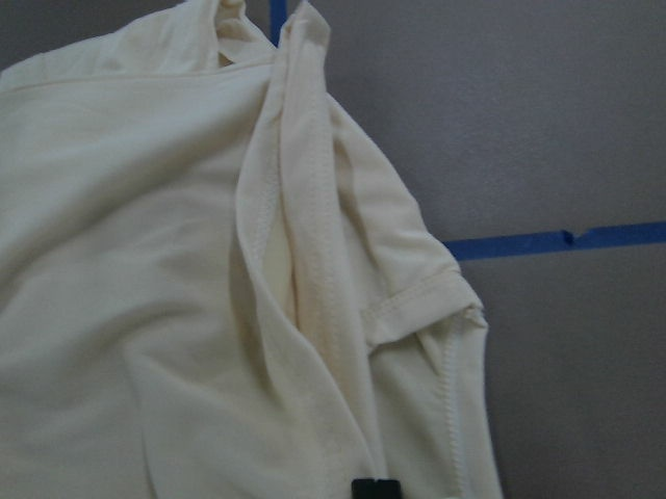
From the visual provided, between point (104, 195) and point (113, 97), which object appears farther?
point (113, 97)

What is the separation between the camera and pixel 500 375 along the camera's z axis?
0.200m

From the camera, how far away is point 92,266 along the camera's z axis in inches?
8.53

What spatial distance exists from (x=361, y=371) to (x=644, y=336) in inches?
4.76

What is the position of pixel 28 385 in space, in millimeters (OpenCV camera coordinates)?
(-127, 57, 200)

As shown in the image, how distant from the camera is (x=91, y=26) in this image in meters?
0.293

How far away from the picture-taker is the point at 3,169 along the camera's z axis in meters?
0.229

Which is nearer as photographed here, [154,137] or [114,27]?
[154,137]

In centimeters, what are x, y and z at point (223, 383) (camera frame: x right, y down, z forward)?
(-4.5, 5.4, 19.3)

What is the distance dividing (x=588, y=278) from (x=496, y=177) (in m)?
0.062

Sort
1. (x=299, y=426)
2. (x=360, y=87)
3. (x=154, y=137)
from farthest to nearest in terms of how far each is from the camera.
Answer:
(x=360, y=87), (x=154, y=137), (x=299, y=426)

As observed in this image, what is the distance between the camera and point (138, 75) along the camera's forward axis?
0.827 feet

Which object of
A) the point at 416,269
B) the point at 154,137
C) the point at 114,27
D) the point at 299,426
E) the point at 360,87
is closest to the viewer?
the point at 299,426

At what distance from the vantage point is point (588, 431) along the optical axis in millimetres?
190

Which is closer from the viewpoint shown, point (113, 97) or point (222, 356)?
point (222, 356)

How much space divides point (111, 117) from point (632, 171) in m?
0.255

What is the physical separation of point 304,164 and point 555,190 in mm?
119

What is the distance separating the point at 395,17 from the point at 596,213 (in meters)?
0.153

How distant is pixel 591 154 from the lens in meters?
0.233

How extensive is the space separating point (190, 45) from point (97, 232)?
114 mm

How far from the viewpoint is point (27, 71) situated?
26.9 cm

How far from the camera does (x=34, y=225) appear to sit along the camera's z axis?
0.216m

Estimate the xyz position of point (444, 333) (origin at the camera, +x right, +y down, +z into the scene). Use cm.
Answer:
(4.7, 3.6, 20.5)
